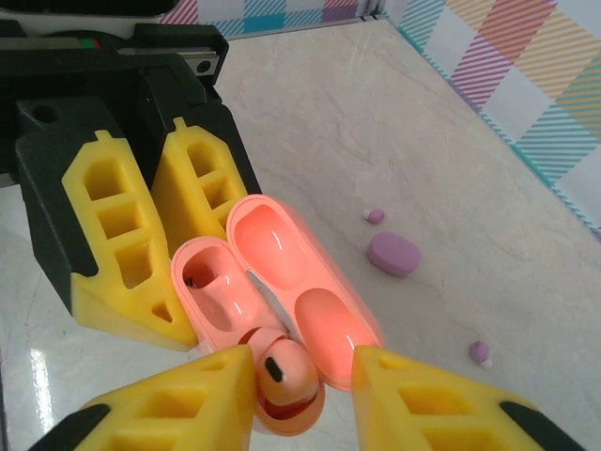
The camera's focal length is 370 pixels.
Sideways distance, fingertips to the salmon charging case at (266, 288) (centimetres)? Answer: left by 1.0 cm
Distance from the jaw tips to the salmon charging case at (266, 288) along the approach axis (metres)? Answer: roughly 0.020 m
